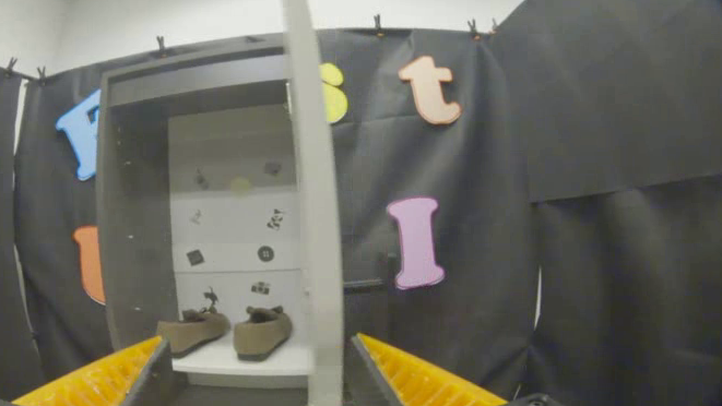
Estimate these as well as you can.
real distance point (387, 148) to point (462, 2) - 976 mm.
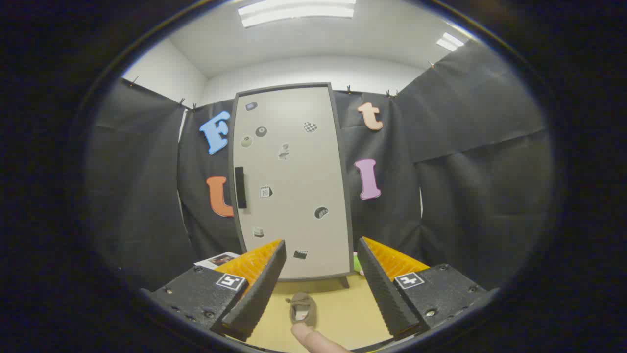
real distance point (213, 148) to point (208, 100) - 777 mm.
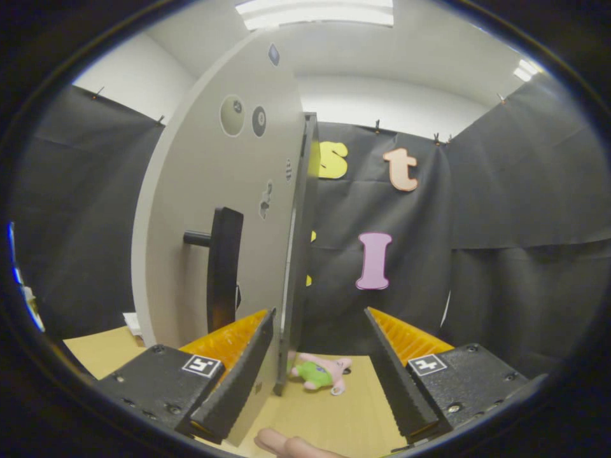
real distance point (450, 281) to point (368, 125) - 1174 mm.
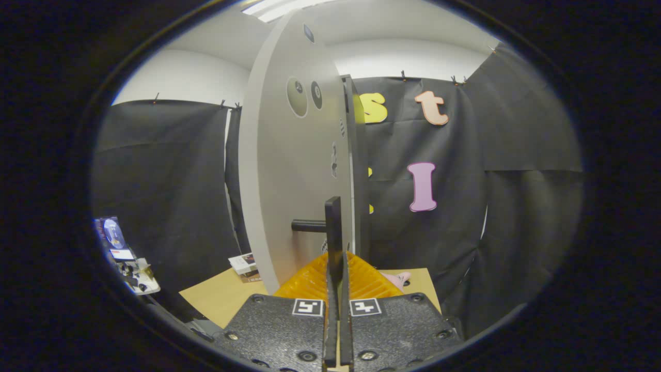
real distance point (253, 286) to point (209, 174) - 919 mm.
